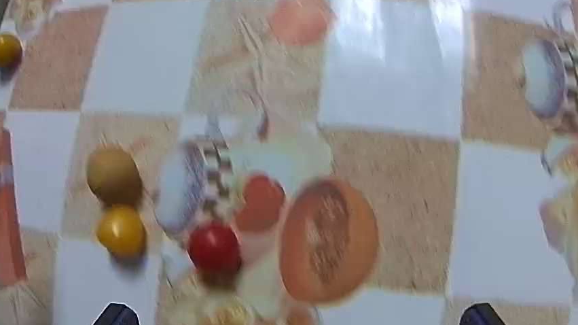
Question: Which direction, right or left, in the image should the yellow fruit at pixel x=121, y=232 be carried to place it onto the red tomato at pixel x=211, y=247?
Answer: Right

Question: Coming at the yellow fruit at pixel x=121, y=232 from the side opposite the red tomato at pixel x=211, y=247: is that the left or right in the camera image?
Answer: Left

